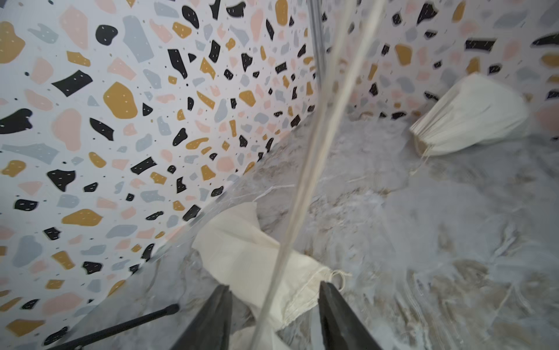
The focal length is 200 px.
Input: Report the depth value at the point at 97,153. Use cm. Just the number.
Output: 39.9
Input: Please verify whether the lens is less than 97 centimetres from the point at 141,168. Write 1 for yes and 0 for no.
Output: 1
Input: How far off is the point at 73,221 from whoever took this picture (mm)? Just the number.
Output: 406
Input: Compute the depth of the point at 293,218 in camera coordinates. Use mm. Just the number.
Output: 484
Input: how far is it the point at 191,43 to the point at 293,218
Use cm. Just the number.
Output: 45.4
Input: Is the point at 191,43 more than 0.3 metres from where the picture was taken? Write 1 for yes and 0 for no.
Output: 1
